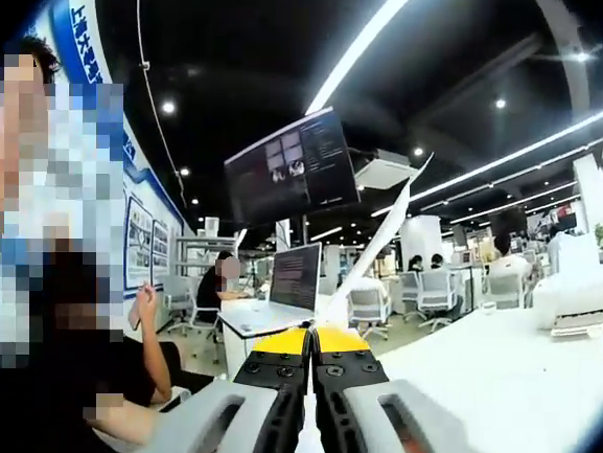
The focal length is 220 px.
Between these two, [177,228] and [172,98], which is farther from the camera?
[177,228]

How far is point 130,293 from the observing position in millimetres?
1896

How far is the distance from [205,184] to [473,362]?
15.007 feet

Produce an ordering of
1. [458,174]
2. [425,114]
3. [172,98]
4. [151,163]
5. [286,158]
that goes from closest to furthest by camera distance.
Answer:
1. [286,158]
2. [172,98]
3. [425,114]
4. [151,163]
5. [458,174]

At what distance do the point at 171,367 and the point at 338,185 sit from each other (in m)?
1.154

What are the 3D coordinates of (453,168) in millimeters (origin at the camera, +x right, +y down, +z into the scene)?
(2911, -1127, 3418)

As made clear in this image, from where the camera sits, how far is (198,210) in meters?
5.241

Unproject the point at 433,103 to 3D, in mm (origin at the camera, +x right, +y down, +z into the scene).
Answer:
(1607, -1540, 2048)

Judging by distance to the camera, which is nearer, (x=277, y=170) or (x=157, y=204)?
(x=277, y=170)

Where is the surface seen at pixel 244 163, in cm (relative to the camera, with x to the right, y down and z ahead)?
(-25.3, -27.5, 91.8)

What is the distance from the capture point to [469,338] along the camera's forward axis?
0.514 m

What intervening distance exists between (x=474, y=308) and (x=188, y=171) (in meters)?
5.645

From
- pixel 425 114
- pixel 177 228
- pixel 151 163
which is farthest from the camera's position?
pixel 177 228

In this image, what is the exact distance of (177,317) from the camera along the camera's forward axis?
11.402 feet

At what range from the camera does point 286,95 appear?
217.1 cm

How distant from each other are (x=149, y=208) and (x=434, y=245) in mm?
6954

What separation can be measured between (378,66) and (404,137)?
1364mm

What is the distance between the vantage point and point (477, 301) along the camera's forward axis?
9.232ft

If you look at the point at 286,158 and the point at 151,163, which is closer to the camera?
the point at 286,158

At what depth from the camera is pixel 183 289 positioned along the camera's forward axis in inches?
135.73

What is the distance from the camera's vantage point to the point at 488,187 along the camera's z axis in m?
3.992

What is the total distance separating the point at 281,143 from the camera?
0.800m

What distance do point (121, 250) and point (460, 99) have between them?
432.9 centimetres
